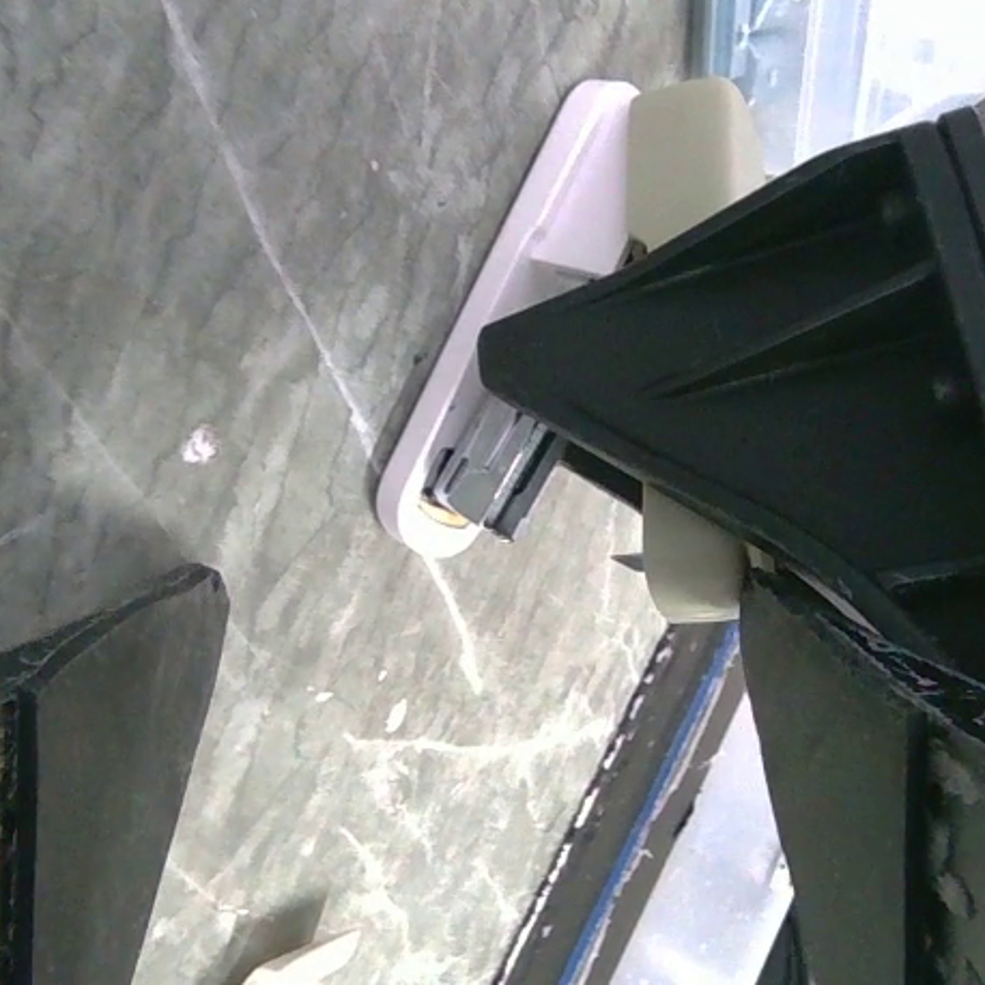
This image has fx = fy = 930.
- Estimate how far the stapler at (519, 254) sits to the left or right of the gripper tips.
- Right: 6 mm.
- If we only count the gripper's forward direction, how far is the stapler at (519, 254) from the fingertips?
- 73 mm.
